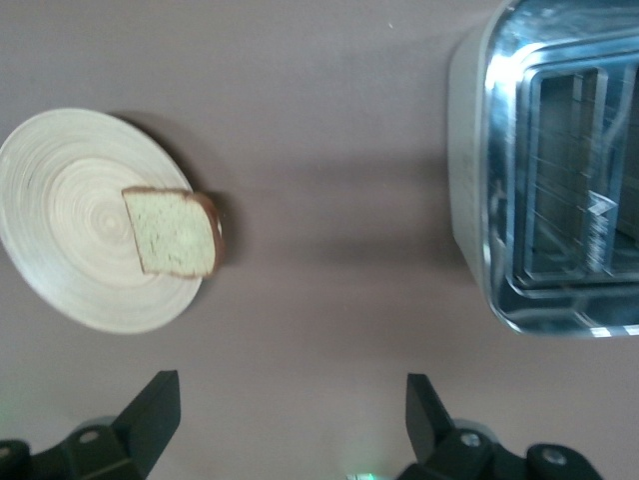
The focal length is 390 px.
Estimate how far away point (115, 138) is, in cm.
46.1
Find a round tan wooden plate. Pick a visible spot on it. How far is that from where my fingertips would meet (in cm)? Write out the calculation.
Where the fingertips would meet: pixel (296, 382), depth ≈ 16.4 cm
Round tan wooden plate: pixel (70, 160), depth ≈ 49.3 cm
Ahead = object depth − fingertip depth = 49.3 − 16.4 = 32.9 cm
Right of the fingertips ≈ -31.3 cm
Down from the fingertips ≈ -16.4 cm
Total distance = √(ahead² + right² + down²) = √(32.9² + (-31.3)² + (-16.4)²) = 48.3 cm
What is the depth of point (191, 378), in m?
0.608
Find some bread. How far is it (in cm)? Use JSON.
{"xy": [174, 222], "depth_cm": 45.7}
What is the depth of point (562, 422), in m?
0.525
